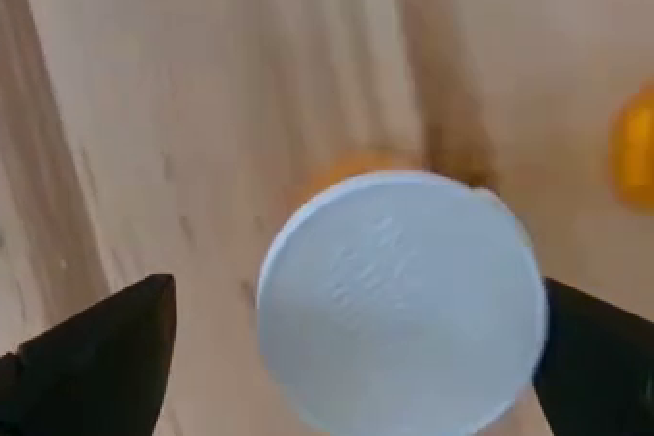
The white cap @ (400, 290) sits 1.0 inches from the gripper's fingertips.
